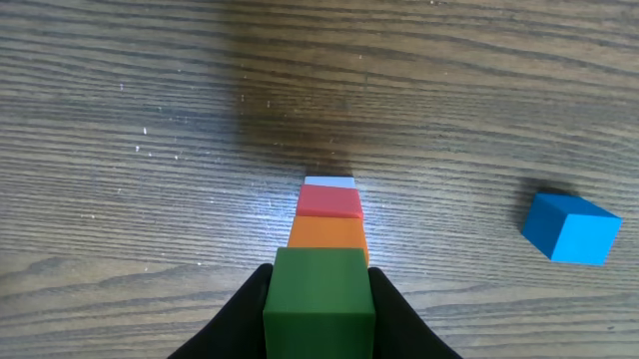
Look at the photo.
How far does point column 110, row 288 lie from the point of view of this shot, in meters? 0.199 meters or so.
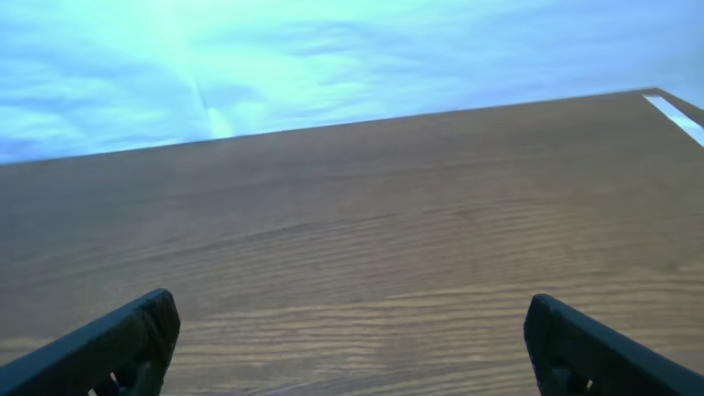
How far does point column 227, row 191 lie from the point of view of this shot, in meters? 0.519 meters or so.
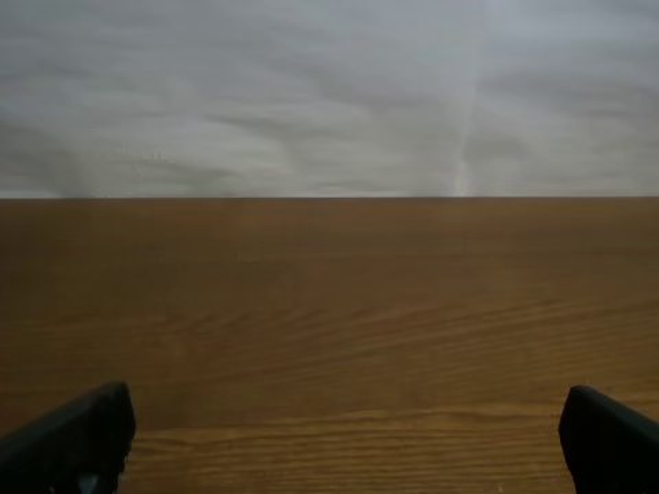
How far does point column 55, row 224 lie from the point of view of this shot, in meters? 0.552 meters or so.
